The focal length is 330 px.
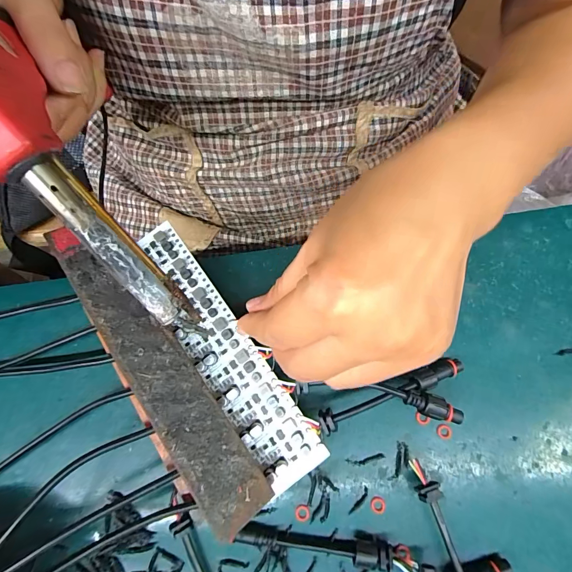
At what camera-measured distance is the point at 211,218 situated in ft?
1.097

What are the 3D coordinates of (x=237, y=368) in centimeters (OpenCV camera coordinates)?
(-2.9, 4.9, 20.1)

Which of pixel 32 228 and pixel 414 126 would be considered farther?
pixel 32 228

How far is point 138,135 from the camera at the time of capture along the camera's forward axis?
294 mm

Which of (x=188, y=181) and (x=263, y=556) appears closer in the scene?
(x=263, y=556)

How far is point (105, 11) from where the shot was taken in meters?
0.185

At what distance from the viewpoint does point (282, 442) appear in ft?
0.629

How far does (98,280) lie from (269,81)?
164 millimetres

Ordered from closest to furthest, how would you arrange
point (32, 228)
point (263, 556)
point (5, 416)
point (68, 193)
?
point (68, 193) < point (263, 556) < point (5, 416) < point (32, 228)

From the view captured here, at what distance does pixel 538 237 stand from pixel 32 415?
1.179 feet

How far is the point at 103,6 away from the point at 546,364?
343mm

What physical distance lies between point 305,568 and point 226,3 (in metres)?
0.308

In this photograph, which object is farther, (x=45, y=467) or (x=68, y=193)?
(x=45, y=467)

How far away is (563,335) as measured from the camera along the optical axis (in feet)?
0.710

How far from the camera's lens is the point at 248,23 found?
0.565 feet

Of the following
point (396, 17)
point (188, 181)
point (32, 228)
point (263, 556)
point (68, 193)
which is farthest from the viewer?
point (32, 228)

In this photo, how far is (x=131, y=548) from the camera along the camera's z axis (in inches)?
7.91

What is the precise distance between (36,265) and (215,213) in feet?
1.269

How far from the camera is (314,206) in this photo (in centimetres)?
30.9

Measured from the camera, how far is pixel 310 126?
0.250 meters

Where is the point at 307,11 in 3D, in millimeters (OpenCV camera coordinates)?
(12, -146, 171)

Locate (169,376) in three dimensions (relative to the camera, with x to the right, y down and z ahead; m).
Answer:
(-0.062, 0.048, 0.181)

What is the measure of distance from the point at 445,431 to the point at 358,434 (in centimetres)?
5.3
